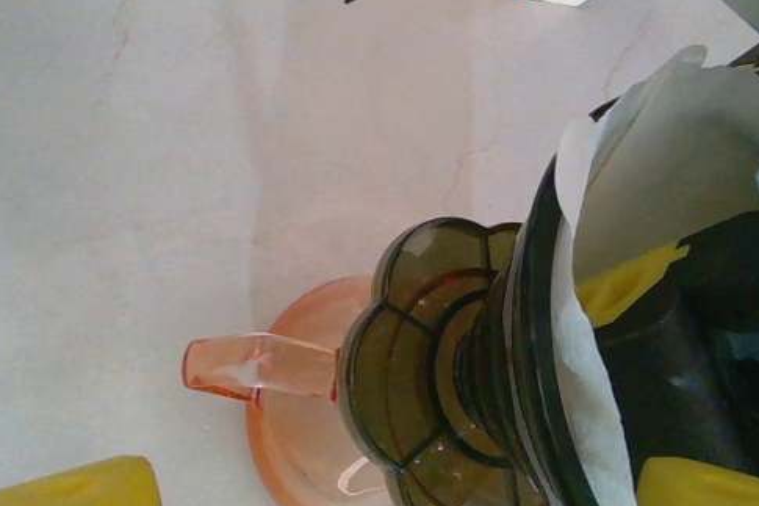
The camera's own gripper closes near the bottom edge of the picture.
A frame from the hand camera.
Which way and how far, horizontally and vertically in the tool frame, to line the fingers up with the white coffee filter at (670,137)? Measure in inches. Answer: To center the white coffee filter at (670,137) on the tool axis, the gripper moves 2.0 in right and 1.7 in up.
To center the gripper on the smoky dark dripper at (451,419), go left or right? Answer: Easy: right.
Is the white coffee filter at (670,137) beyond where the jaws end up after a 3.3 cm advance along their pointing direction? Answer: Yes
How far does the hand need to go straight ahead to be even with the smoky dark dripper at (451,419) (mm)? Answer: Roughly 61 mm ahead of the tips.
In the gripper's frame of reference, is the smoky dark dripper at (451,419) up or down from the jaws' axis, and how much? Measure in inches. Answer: The up/down offset of the smoky dark dripper at (451,419) from the tool axis, in the gripper frame, is 1.5 in down.
